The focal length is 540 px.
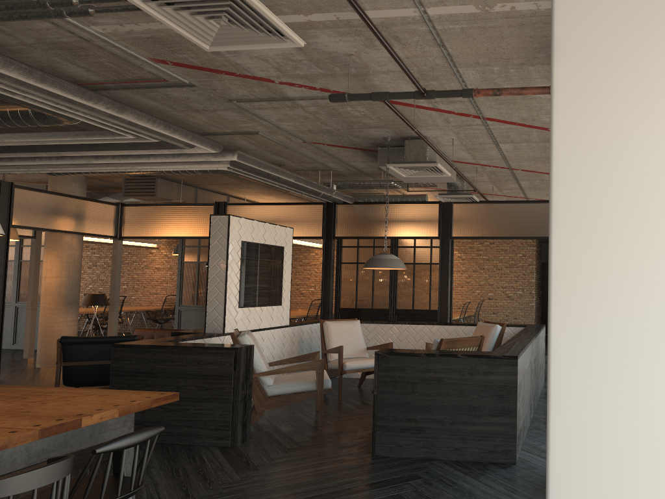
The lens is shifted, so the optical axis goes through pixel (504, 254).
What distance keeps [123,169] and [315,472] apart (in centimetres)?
498

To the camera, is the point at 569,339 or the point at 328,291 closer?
the point at 569,339

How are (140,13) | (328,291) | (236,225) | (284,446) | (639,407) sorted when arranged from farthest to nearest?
(328,291) > (236,225) > (284,446) > (140,13) > (639,407)

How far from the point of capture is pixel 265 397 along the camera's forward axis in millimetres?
5084

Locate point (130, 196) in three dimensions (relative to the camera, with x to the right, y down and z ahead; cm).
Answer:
(-606, -95, 875)

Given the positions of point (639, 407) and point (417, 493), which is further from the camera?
point (417, 493)

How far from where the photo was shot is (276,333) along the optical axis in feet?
22.4

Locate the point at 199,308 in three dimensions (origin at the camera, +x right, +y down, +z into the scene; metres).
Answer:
(-5.80, 1.02, 10.29)

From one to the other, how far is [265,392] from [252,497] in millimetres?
1785

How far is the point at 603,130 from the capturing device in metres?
0.83

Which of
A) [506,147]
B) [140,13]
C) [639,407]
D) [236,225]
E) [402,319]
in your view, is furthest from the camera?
[402,319]

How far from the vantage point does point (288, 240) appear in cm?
709

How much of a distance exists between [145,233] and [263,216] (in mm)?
2201

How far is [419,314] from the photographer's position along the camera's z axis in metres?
9.71

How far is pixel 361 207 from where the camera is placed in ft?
29.2

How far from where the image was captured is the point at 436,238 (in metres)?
8.66

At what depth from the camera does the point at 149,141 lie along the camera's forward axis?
5.40 metres

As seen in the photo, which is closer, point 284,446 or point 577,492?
point 577,492

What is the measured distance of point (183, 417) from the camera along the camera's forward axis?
4.56m

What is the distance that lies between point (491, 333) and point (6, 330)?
1063 centimetres

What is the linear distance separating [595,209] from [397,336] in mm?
7381

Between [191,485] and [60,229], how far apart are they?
7.04 meters

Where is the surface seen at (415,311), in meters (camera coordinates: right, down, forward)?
(-1.59, 1.02, 9.72)
